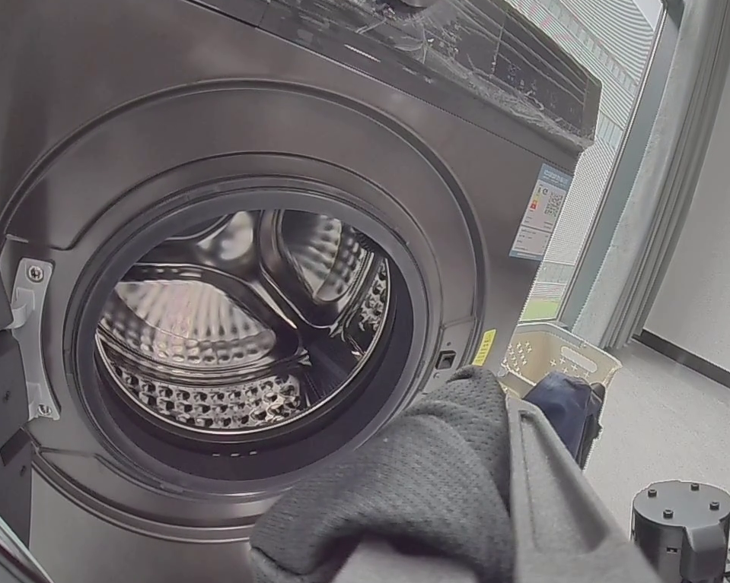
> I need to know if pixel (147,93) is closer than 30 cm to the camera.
yes
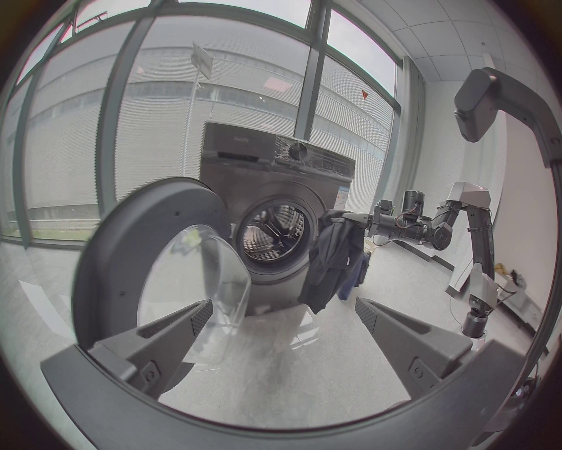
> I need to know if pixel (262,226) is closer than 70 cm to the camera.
no
